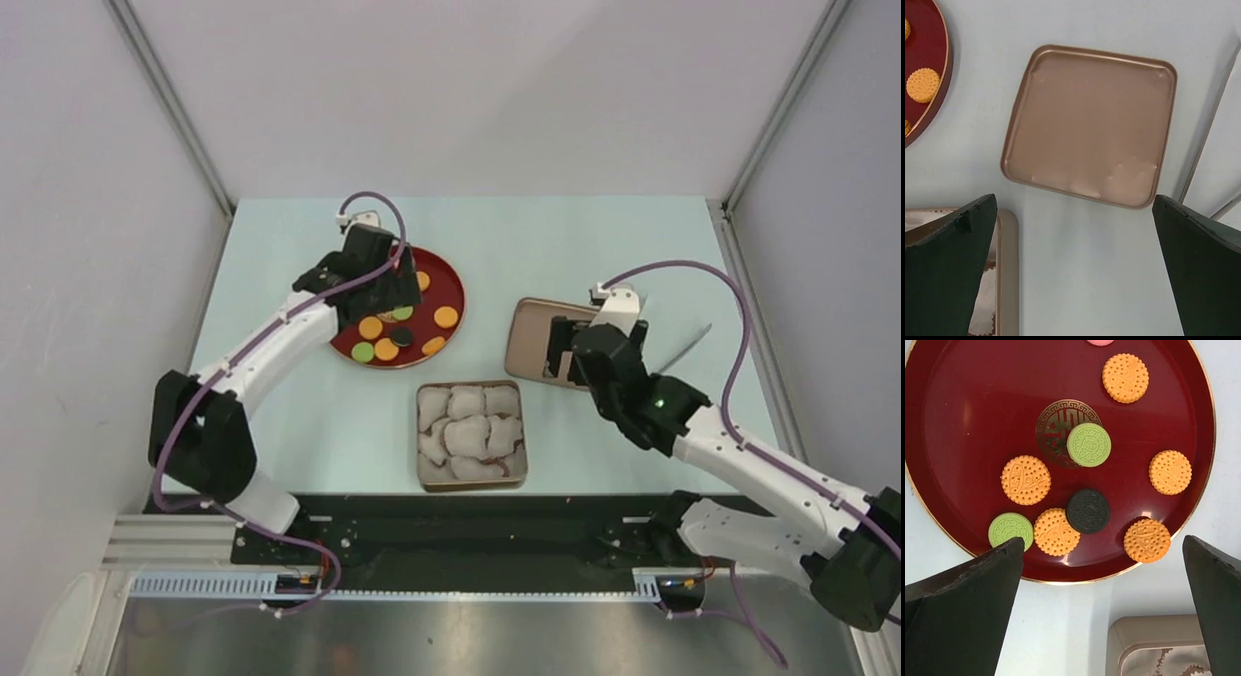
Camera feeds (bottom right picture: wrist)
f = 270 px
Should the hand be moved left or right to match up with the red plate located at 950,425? Pretty sure it's left.
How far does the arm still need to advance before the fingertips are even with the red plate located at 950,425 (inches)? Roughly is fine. About 6 inches along the axis.
